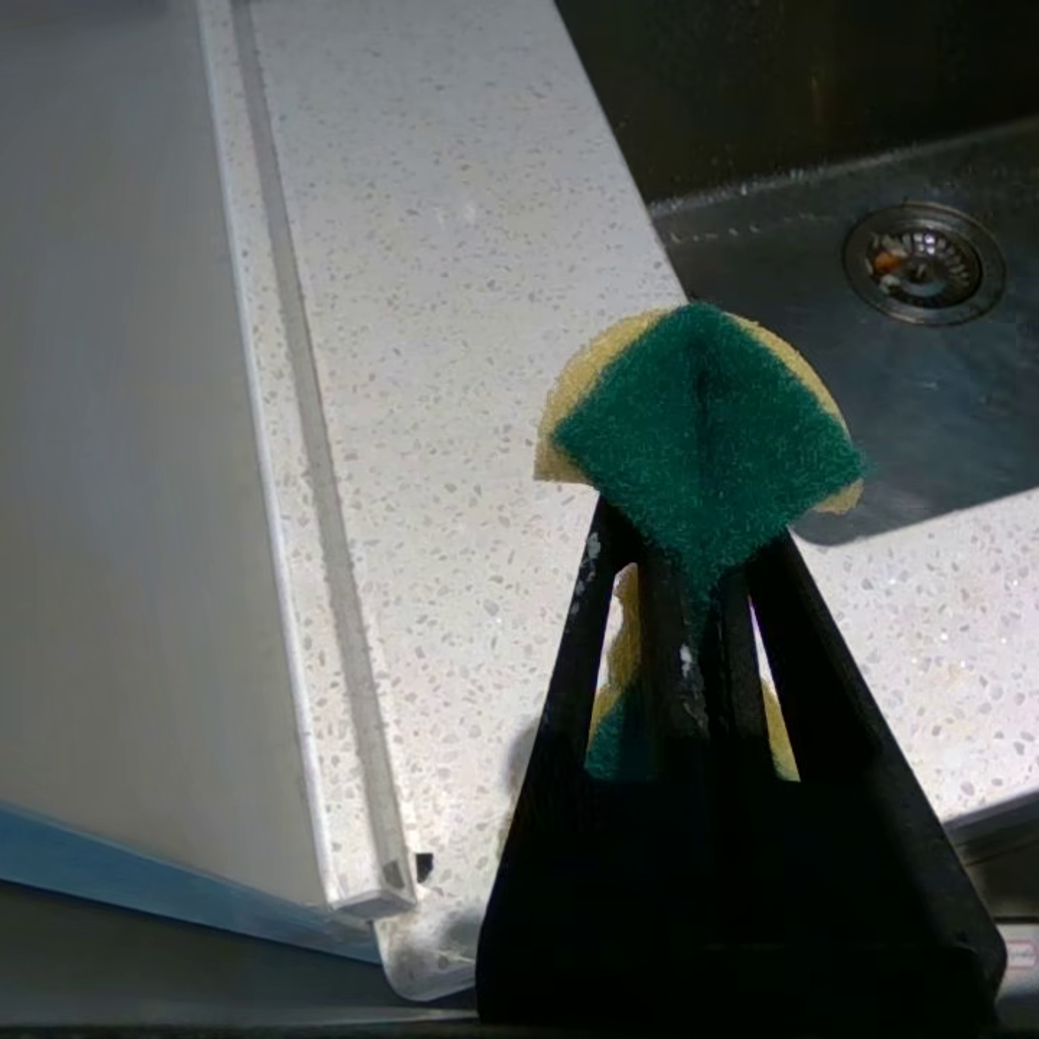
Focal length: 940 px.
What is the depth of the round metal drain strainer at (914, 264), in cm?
70.2
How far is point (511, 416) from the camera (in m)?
0.36
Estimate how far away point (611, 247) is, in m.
0.41
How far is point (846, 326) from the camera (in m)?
0.67
